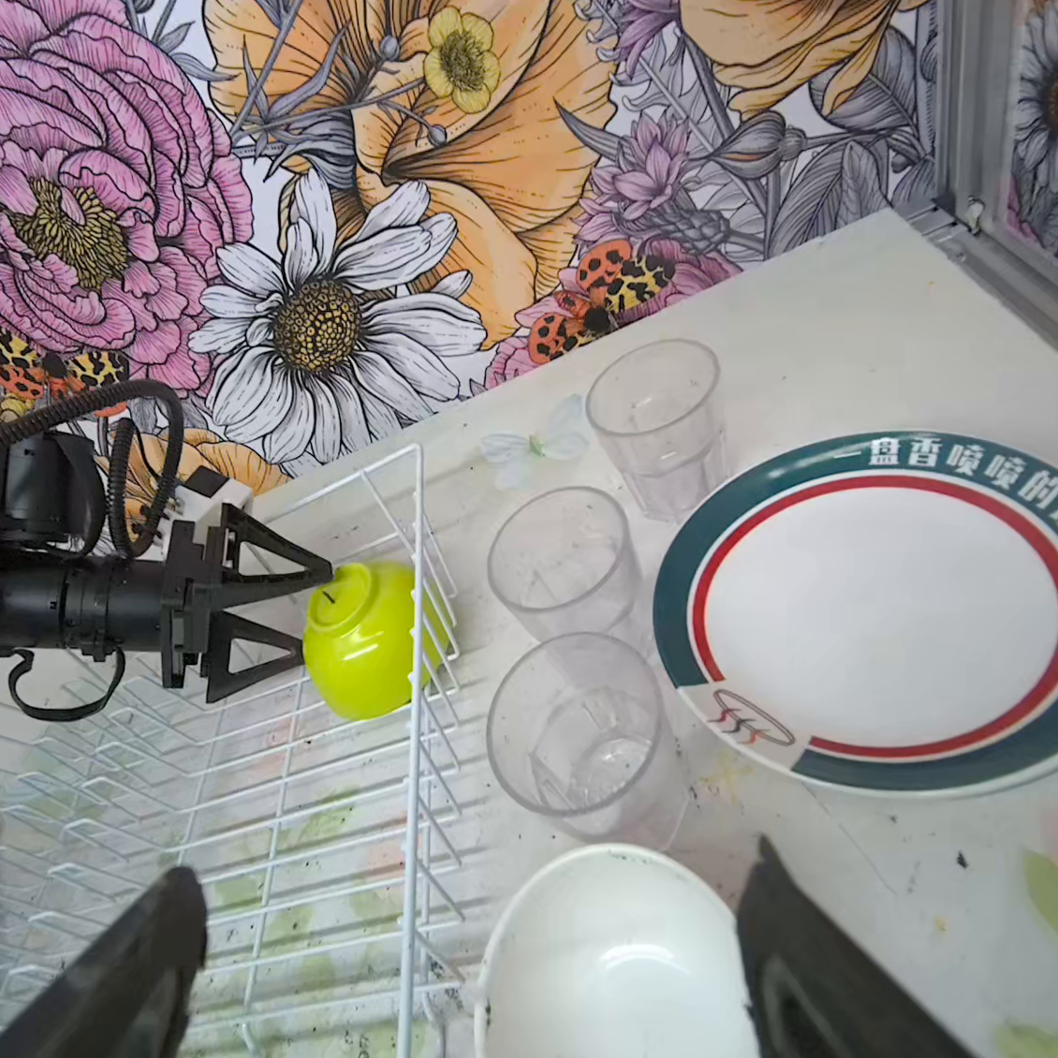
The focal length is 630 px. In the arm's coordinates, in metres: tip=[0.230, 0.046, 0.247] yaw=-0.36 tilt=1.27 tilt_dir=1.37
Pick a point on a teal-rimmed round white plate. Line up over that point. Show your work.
Teal-rimmed round white plate: pixel (907, 591)
Where the gripper would land: below the picture
Gap right in the picture: about 0.137 m
Gap up in the picture: about 0.169 m
Picture right, in the arm's axes = (cos(yaw), sin(yaw)) = (cos(-0.36), sin(-0.36)) = (0.936, -0.352)
Picture up, in the arm's axes = (-sin(yaw), cos(yaw)) = (0.352, 0.936)
Move = gap right * picture right + gap up * picture up = 0.137 * (0.936, -0.352) + 0.169 * (0.352, 0.936) = (0.188, 0.110) m
Target = tip + move = (0.230, 0.046) + (0.188, 0.110) = (0.418, 0.156) m
Length of the move = sqrt(0.188^2 + 0.110^2) = 0.218 m
Lined up before the move (within 0.02 m)? 0.218 >= 0.02, so no
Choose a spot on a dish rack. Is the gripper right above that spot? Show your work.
Dish rack: pixel (308, 809)
Where the gripper would land: below the picture
Gap right in the picture: about -0.244 m
Gap up in the picture: about 0.149 m
Picture right, in the arm's axes = (cos(yaw), sin(yaw)) = (cos(-0.36), sin(-0.36)) = (0.936, -0.352)
Picture up, in the arm's axes = (-sin(yaw), cos(yaw)) = (0.352, 0.936)
Move = gap right * picture right + gap up * picture up = -0.244 * (0.936, -0.352) + 0.149 * (0.352, 0.936) = (-0.176, 0.225) m
Target = tip + move = (0.230, 0.046) + (-0.176, 0.225) = (0.054, 0.271) m
Length of the move = sqrt((-0.176)^2 + 0.225^2) = 0.286 m
Lined up (within 0.02 m)? 0.286 >= 0.02, so no
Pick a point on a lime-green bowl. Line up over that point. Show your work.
Lime-green bowl: pixel (358, 622)
Where the gripper would land: below the picture
Gap right in the picture: about -0.160 m
Gap up in the picture: about 0.216 m
Picture right, in the arm's axes = (cos(yaw), sin(yaw)) = (cos(-0.36), sin(-0.36)) = (0.936, -0.352)
Picture up, in the arm's axes = (-sin(yaw), cos(yaw)) = (0.352, 0.936)
Move = gap right * picture right + gap up * picture up = -0.160 * (0.936, -0.352) + 0.216 * (0.352, 0.936) = (-0.074, 0.258) m
Target = tip + move = (0.230, 0.046) + (-0.074, 0.258) = (0.156, 0.304) m
Length of the move = sqrt((-0.074)^2 + 0.258^2) = 0.268 m
Lined up before the move (within 0.02 m)? 0.268 >= 0.02, so no
